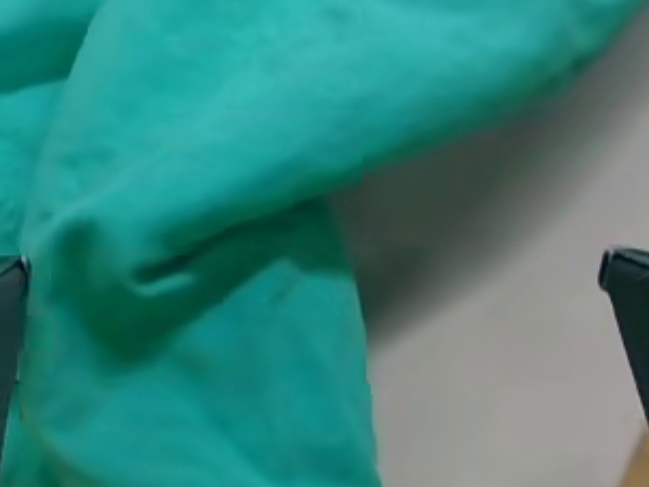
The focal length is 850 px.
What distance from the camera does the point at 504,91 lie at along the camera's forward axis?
0.127 metres

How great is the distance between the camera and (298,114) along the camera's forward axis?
11.2cm

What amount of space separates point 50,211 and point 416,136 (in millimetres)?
52

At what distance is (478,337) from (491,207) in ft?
0.088

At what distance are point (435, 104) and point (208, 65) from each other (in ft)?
0.108

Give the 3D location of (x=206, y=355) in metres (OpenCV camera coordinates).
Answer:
(-0.016, 0.014, 0.110)

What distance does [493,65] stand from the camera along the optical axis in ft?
0.406

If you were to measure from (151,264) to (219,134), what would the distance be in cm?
2.0

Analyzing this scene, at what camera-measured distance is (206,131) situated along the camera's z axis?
0.110 meters

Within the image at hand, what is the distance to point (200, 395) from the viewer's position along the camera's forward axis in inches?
4.27

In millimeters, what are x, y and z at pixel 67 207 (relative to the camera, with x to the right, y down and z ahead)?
(-33, -5, 105)

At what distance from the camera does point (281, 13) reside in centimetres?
12.9

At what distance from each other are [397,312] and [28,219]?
65 mm

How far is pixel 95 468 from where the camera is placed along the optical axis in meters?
0.101

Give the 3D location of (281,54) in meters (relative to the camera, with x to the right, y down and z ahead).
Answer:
(-0.006, -0.027, 0.121)

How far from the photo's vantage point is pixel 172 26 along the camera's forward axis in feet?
0.400

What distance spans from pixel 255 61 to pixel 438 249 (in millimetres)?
51

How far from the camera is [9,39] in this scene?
5.57 inches
